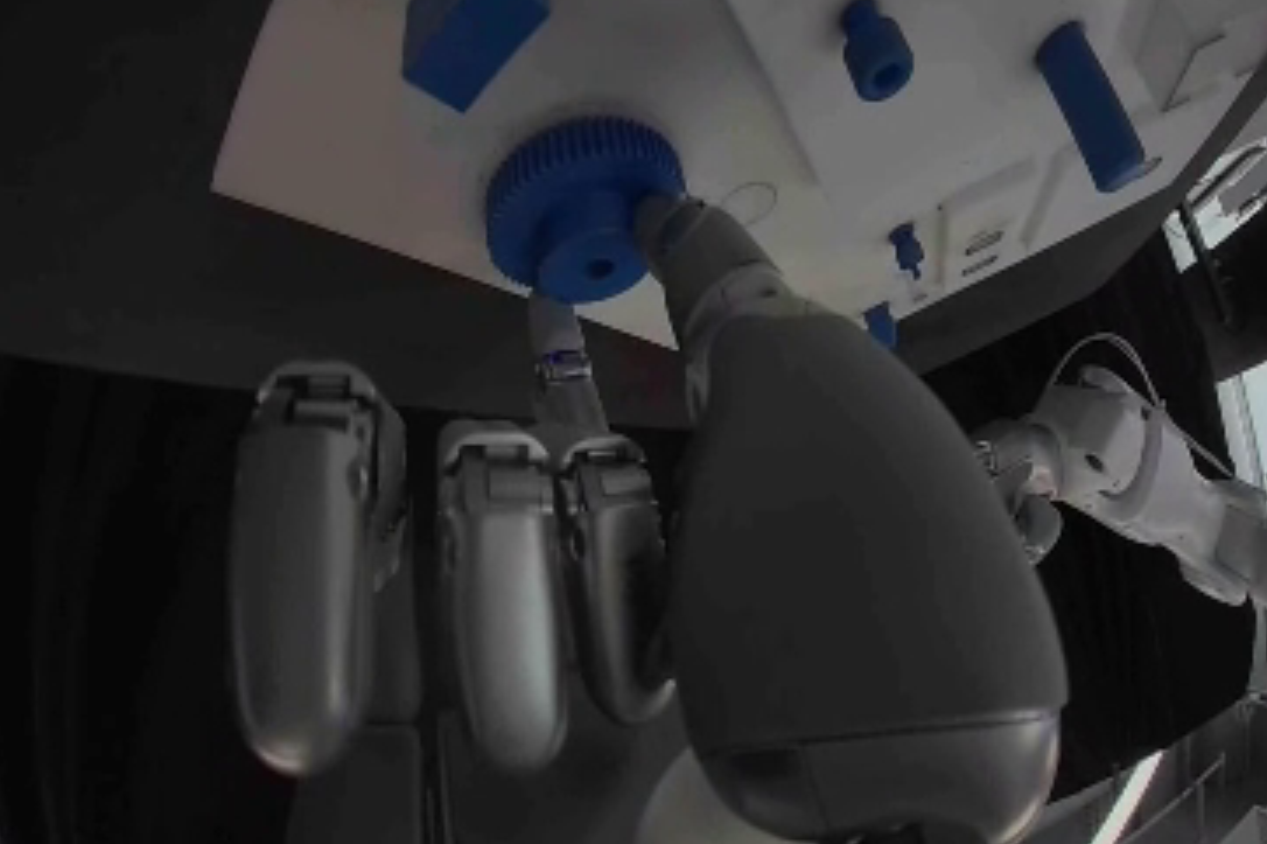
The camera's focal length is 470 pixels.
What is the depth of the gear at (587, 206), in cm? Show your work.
Physical span ≈ 3.7 cm
Edge pixels: (500, 165), (636, 230)
Span in the image = sqrt((636 - 500)^2 + (230 - 165)^2) = 151 px
Distance = focal length * physical span / span in the image = 470 * 3.7 / 151 = 11.5 cm
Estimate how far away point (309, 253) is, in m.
0.121
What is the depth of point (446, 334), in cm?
19.4
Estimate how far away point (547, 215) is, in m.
0.115
